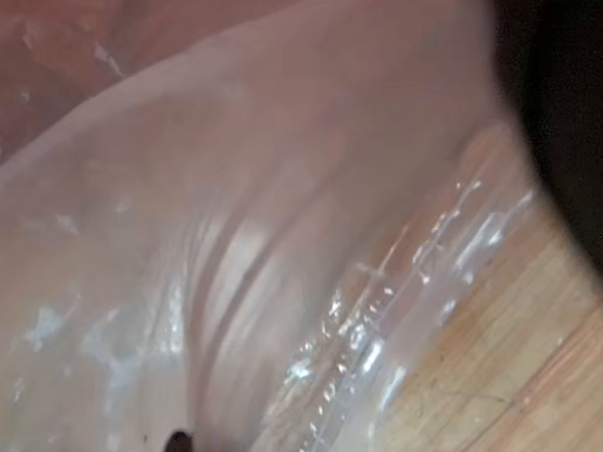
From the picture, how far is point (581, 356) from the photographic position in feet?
0.930

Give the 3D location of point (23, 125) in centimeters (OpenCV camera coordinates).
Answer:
(-10.1, -3.4, 19.4)

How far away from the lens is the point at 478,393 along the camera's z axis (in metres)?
0.266

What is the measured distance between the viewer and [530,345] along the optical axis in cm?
27.4

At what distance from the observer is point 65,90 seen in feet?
0.651

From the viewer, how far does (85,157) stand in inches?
7.97

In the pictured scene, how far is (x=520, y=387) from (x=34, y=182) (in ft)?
0.699

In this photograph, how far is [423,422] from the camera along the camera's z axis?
10.14 inches

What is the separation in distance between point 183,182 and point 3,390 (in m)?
0.094

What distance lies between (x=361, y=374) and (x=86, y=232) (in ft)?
0.392

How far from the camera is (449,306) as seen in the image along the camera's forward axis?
26.0 centimetres

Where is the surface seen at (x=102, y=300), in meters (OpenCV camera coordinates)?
(-0.074, 0.025, 0.208)

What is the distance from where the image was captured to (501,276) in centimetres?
26.8

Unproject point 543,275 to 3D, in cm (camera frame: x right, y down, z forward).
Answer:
(10.0, 1.7, 27.6)

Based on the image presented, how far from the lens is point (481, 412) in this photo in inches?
10.51

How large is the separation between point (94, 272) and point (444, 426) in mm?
153
